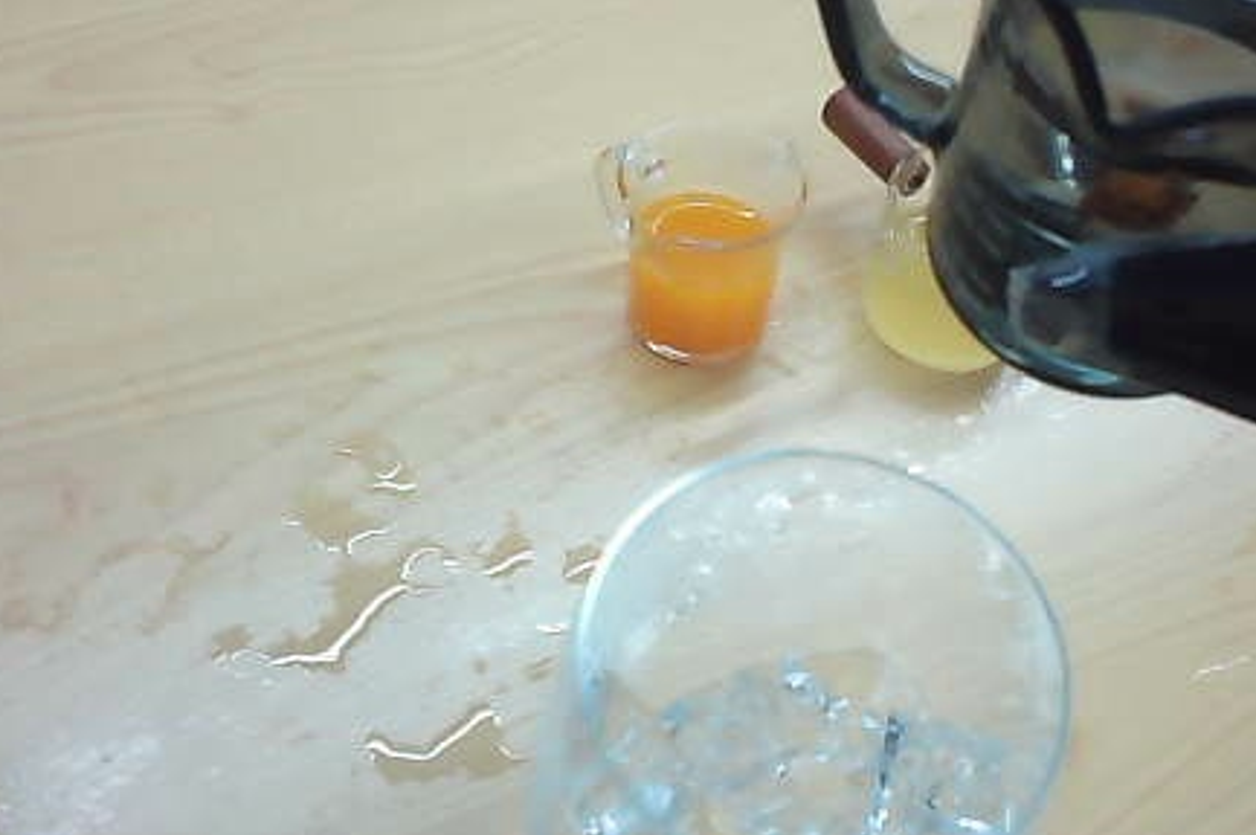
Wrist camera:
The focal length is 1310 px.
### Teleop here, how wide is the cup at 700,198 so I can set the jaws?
5cm

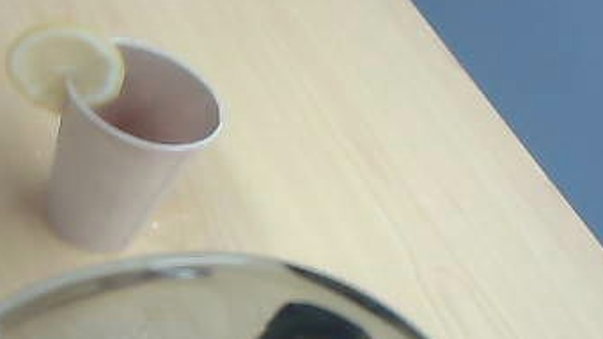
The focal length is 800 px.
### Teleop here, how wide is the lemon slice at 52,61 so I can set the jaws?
3cm

